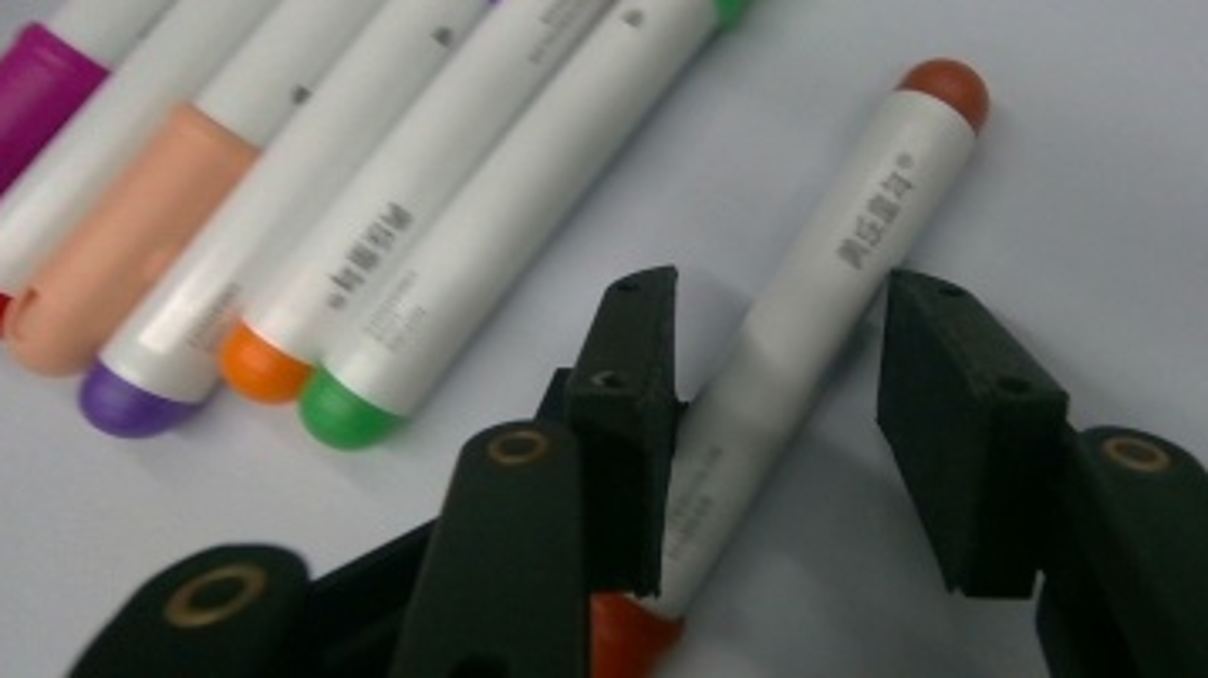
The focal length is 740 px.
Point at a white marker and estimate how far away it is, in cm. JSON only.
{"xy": [288, 349], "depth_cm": 10.9}
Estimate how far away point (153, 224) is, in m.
0.115
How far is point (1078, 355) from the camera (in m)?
0.111
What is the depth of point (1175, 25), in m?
0.122
